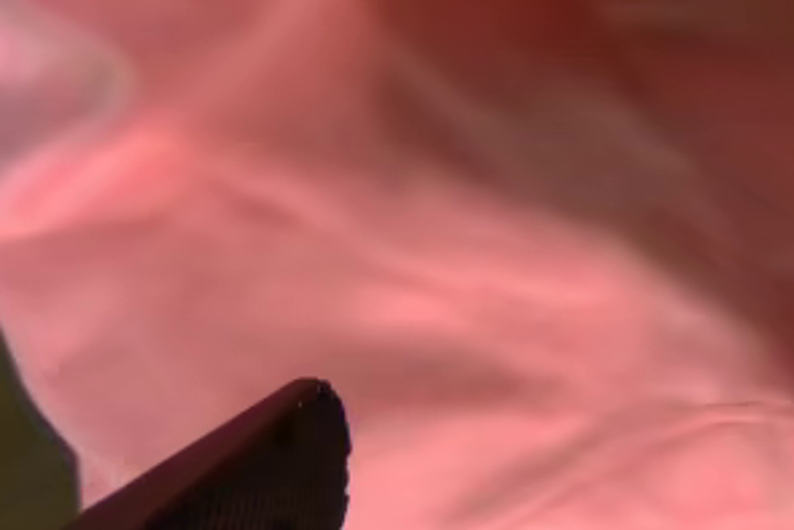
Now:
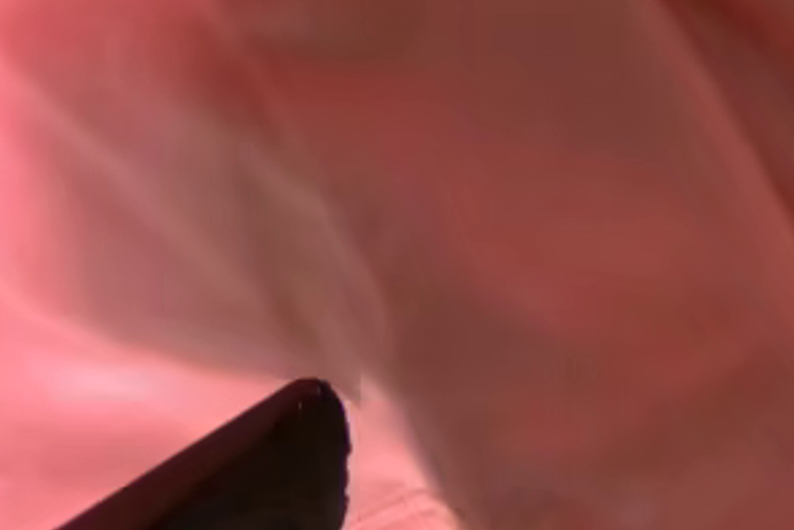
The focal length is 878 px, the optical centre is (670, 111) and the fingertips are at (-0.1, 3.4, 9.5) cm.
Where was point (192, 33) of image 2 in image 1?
[573, 14]
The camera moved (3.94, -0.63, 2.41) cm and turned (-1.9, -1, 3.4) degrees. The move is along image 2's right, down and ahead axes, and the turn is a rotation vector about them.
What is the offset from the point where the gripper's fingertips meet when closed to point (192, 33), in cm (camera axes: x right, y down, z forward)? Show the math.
Same point in image 1: (573, 14)
Lens distortion: small
Without the rotation = (573, 14) rotated by (1.9, 1, -3.4) degrees = (582, -10)
Shift in x = 582 - 192 = 390 px
Pixels from centre = 582 - 670 = -88 px
Depth = (focal length × move right - pixels from centre × move ahead) / shift = (878 × 3.94 - (-88) × 2.41) / 390 = (3459.32 - (-212.08)) / 390 = 3671.4 / 390 = 9.4 cm
Right of the camera = (x - centre x) × depth / focal length = (192 - 670) × 9.4 / 878 = -5.1 cm
Down from the camera = (y - centre y) × depth / focal length = (33 - 111) × 9.4 / 878 = -0.8 cm
Offset = (right, down, depth) - fingertips = (-5.1, -0.8, 9.4) - (-0.1, 3.4, 9.5) = (-5.0, -4.2, -0.1) cm
Between the fingers? no
